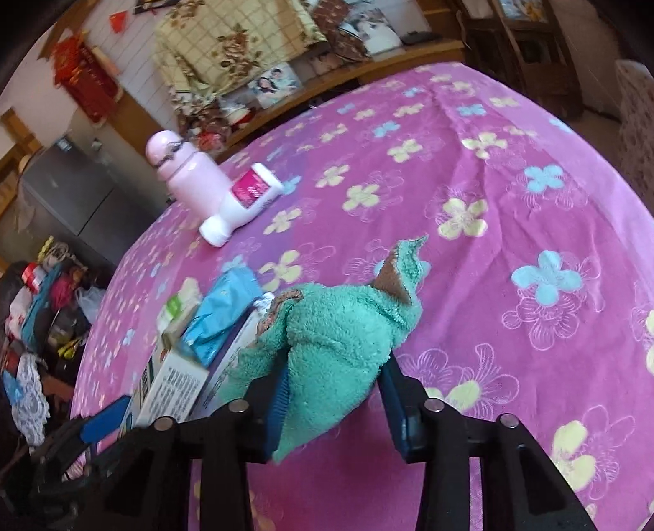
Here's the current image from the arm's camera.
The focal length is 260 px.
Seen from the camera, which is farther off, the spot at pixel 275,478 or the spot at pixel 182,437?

The spot at pixel 275,478

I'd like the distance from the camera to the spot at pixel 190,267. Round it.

Approx. 13 inches

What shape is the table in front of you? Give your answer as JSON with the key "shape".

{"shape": "round"}

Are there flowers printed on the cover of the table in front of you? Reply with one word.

Yes

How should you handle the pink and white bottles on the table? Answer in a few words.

Grip gently around the body, without squeezing

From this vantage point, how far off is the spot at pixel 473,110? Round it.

Approx. 9 inches

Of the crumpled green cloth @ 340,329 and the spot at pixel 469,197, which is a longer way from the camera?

The spot at pixel 469,197

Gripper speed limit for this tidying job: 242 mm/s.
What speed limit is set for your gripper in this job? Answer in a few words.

242 mm/s

